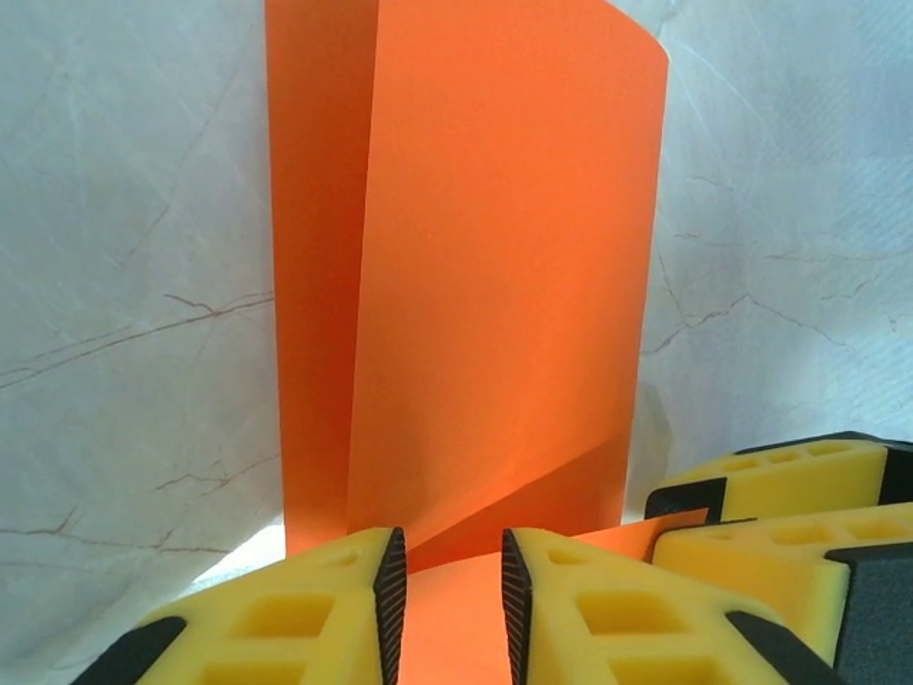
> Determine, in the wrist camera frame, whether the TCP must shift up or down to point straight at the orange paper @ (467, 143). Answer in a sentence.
Go up to aim at the orange paper @ (467, 143).
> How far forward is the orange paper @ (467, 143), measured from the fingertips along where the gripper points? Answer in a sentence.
I'd say 4.1 centimetres.
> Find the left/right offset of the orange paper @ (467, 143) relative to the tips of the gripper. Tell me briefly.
About 0.3 centimetres right.
